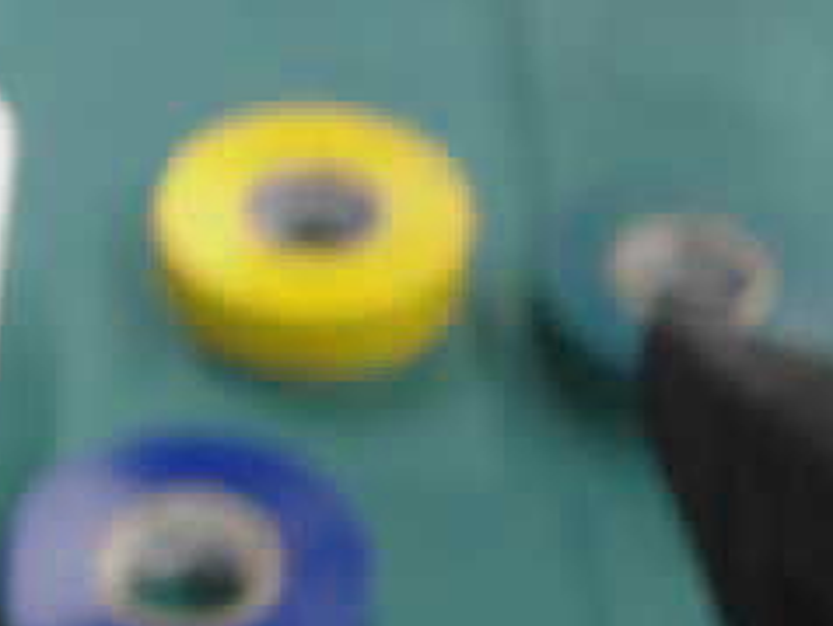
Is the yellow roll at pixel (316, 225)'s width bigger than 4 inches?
no
